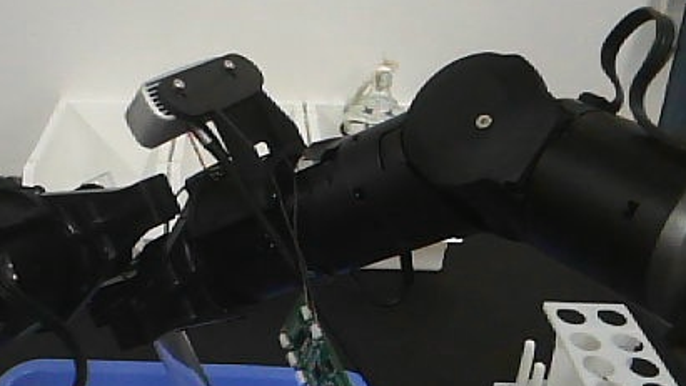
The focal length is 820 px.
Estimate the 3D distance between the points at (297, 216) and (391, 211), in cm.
4.4
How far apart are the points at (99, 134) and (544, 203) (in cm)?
83.2
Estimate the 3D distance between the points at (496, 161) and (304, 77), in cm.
75.1
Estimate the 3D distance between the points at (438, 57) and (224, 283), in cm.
70.4
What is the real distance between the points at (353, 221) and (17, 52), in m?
0.771
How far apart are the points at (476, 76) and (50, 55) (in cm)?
78.7
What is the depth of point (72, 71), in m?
1.037
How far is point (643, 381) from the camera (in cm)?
61.8
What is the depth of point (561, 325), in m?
0.678
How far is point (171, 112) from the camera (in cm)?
35.6
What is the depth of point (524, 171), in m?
0.289
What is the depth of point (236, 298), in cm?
38.7
